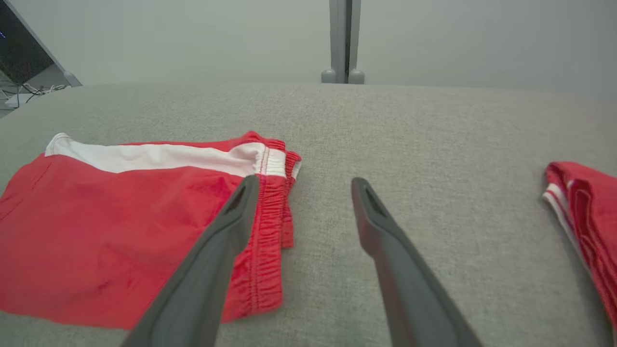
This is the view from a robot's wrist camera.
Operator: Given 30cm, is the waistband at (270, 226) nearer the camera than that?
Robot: yes
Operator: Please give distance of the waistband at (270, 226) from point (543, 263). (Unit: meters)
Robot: roughly 0.18m
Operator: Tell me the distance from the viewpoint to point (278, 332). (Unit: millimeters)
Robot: The camera is 140mm from point (278, 332).
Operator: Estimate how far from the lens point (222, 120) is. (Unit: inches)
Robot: I'd say 11in.
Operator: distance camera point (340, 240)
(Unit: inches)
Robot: It's about 7in away.
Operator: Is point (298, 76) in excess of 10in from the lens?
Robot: yes
